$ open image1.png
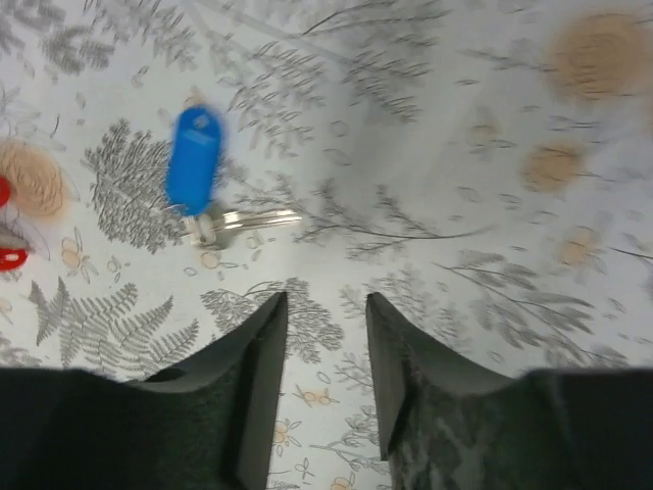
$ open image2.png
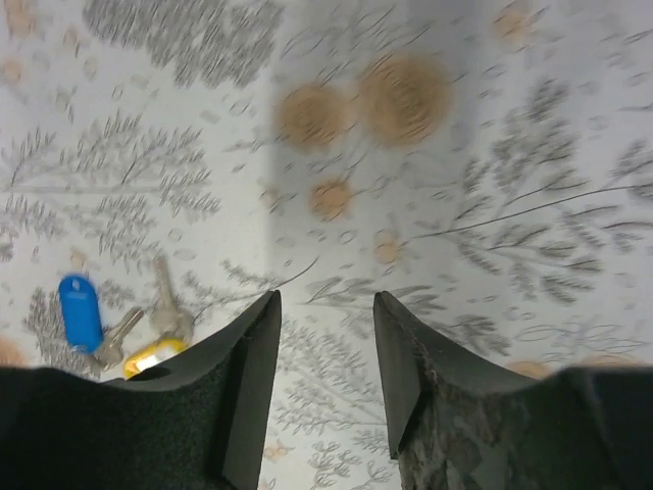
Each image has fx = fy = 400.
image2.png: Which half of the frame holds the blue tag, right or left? left
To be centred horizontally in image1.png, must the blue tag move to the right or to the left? right
